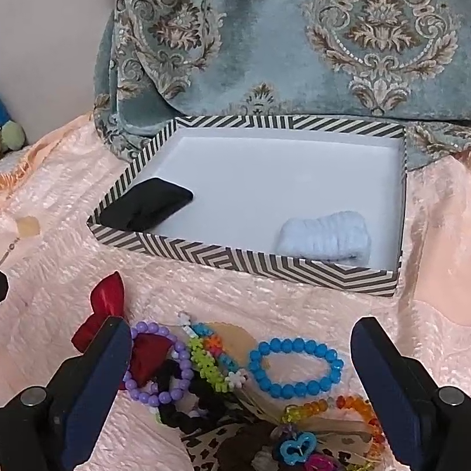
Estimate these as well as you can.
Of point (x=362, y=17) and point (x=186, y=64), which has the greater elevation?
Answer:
Point (x=362, y=17).
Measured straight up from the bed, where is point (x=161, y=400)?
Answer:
1.5 centimeters.
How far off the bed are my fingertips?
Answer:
14.1 centimeters.
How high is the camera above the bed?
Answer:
25.5 centimeters.
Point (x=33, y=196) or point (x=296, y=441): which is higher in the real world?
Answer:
Point (x=296, y=441).
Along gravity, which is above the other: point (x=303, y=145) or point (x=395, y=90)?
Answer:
Point (x=395, y=90).
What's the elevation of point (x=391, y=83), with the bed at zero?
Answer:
6.9 centimeters.
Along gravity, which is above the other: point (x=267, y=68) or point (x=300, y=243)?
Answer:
Point (x=267, y=68).
